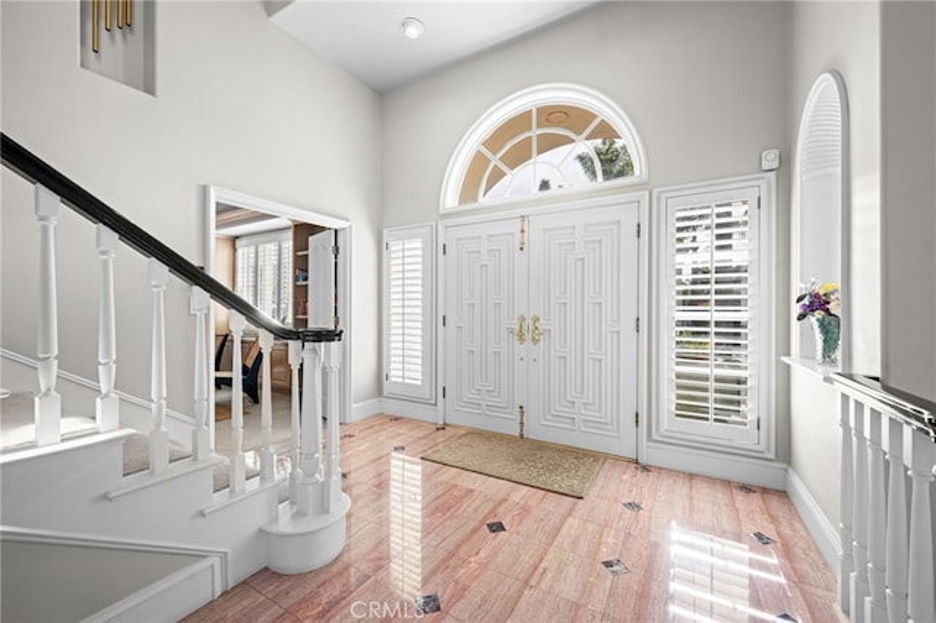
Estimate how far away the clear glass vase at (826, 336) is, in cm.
200.8
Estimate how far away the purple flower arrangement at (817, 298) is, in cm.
199.3
